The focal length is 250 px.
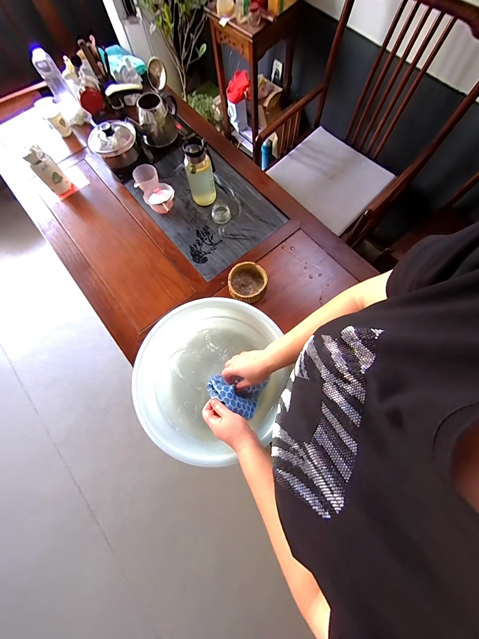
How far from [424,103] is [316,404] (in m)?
1.419

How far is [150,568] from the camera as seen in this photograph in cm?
119.2

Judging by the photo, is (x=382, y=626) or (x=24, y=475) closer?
(x=382, y=626)

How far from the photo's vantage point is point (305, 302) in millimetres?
772

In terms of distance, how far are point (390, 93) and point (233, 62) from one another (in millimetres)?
836

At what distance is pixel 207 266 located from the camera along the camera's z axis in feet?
2.699

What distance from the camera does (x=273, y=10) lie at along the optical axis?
1001 millimetres

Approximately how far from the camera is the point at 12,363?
1446mm

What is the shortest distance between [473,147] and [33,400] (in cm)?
236.3

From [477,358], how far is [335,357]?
11.9cm

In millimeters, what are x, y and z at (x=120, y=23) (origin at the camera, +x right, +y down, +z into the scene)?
(-677, -1683, 1397)

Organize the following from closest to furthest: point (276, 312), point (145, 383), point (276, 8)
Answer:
point (145, 383)
point (276, 312)
point (276, 8)

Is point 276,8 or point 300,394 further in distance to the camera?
point 276,8

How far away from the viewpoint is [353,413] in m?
0.244

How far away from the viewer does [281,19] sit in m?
1.039

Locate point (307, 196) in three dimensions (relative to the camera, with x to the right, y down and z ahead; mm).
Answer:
(335, -603, 1205)

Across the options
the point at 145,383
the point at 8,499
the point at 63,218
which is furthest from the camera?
the point at 8,499

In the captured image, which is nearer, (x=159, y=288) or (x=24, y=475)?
(x=159, y=288)

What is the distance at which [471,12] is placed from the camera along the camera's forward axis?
0.741 meters

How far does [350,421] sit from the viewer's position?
24.4 centimetres

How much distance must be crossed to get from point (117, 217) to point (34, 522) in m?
1.820

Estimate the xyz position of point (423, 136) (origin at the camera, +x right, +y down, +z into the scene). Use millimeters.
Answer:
(830, -824, 1106)

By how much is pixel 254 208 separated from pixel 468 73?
2.959 ft
